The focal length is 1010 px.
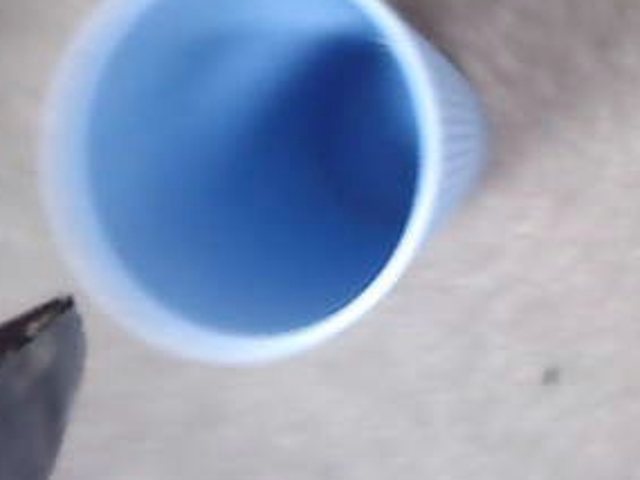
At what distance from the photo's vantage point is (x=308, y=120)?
11.83 inches

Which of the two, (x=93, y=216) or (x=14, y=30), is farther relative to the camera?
(x=14, y=30)

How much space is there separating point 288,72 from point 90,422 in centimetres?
14.2

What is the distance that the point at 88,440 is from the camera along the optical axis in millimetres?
353

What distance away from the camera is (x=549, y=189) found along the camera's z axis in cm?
29.1

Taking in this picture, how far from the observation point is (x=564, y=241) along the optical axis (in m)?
0.29

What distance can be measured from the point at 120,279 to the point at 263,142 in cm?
7.7

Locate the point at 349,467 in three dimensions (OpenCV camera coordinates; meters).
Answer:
(0.010, 0.070, 0.323)

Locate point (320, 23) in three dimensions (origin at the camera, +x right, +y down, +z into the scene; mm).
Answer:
(0, -58, 271)

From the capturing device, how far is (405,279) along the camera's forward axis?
1.018 feet

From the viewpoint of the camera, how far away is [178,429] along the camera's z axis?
341 millimetres

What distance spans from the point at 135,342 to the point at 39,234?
49 millimetres

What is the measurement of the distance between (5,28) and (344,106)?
0.12m

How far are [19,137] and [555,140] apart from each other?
17.9 cm

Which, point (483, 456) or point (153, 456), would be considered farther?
point (153, 456)

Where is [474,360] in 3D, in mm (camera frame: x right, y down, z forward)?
(46, 36, 305)

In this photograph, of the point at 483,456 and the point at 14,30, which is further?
the point at 14,30

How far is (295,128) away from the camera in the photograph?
294mm

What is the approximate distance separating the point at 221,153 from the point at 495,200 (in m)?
0.09

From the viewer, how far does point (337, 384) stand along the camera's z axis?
32.2cm

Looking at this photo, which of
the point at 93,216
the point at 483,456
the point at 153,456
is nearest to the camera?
the point at 93,216

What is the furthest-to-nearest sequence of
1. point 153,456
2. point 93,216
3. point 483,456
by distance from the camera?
point 153,456
point 483,456
point 93,216

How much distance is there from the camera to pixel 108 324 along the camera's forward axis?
1.138ft
